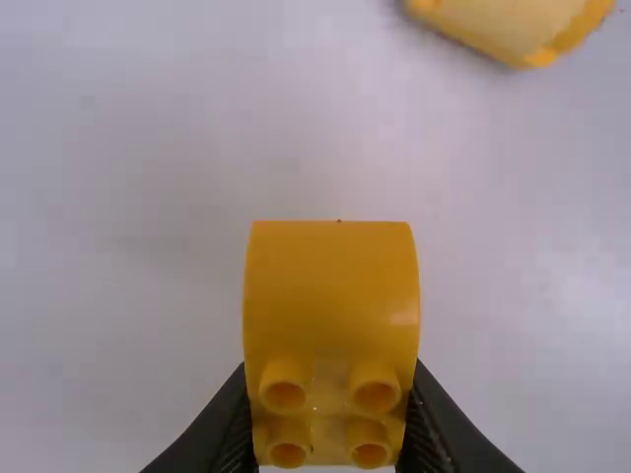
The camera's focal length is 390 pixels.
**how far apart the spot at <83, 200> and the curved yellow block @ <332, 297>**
around 4.7 in

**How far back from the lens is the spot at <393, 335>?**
around 2.7 in

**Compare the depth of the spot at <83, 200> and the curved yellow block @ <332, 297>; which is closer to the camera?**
the curved yellow block @ <332, 297>

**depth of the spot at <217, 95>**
around 5.3 in

